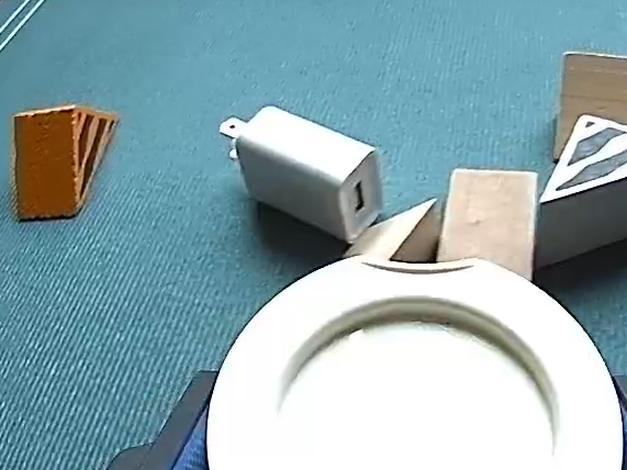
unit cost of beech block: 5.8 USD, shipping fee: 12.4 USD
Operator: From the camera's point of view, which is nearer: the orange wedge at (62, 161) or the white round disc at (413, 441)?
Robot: white round disc
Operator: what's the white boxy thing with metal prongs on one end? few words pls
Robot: USB wall charger
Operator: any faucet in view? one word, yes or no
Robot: no
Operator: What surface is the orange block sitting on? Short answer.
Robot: teal fabric surface
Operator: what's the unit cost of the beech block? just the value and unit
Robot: 5.8 USD
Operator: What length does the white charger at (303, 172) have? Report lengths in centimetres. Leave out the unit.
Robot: 5.8
